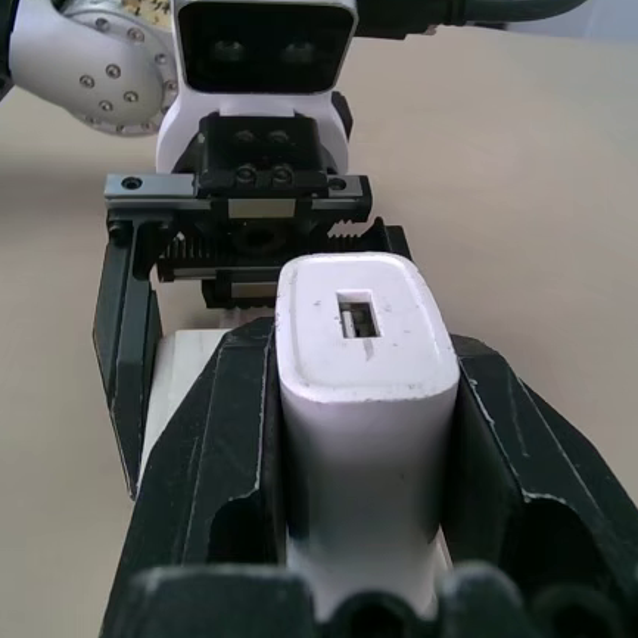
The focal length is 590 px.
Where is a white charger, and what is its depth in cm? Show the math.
Position in the image: (361, 373)
Edges: (286, 433), (448, 433)
Size in pixels = 448 − 286 = 162 px
Real size ≈ 2.0 cm
Depth = focal length × real size / size in pixels = 590 × 2.0 / 162 = 7.3 cm
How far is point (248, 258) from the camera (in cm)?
17.3
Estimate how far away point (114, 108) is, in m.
0.24
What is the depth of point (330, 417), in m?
0.07
